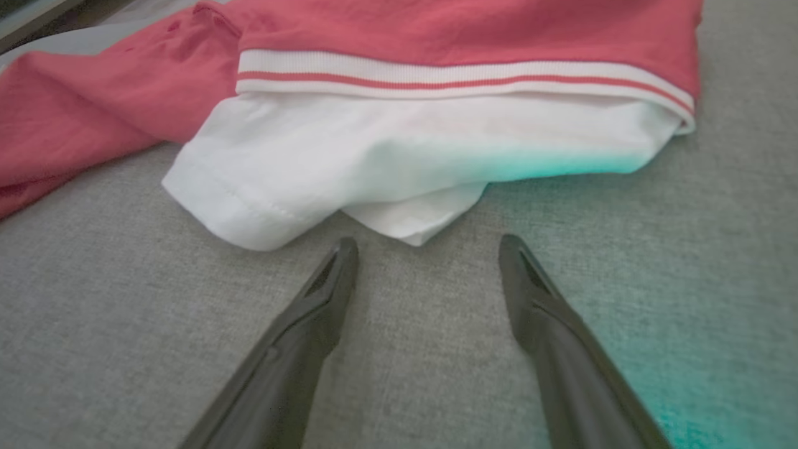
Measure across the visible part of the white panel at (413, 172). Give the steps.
True size ≈ 15.2 cm
Edges: (167, 172), (630, 172)
Apparent size = 630 - 167 = 463 px
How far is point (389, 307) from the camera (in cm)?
9.4
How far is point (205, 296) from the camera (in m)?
0.106
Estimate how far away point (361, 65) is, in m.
0.138
